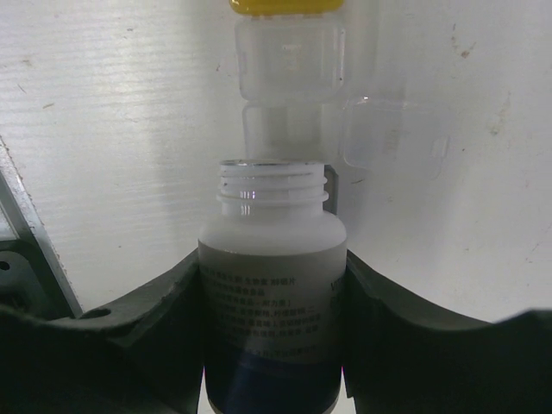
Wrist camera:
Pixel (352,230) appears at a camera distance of 185 mm.
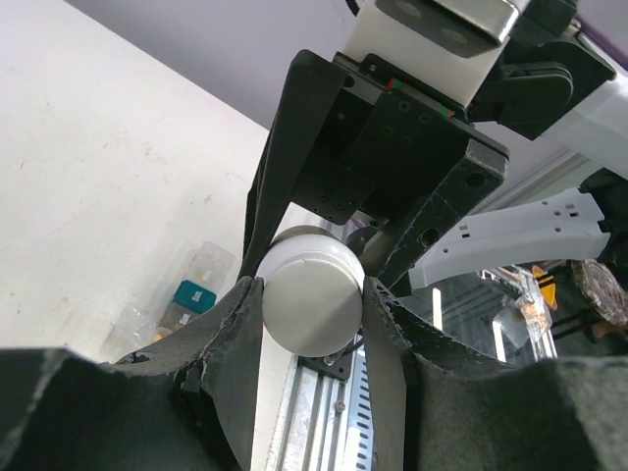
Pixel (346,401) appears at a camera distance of 452 mm.
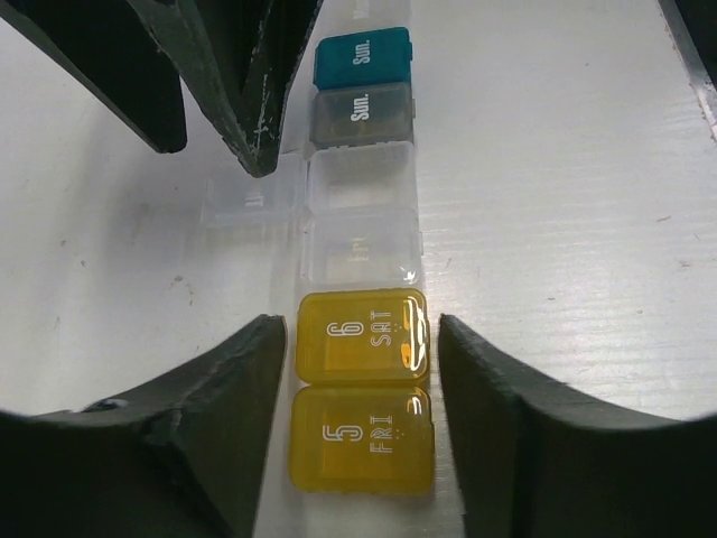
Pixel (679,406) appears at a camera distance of 133 mm.
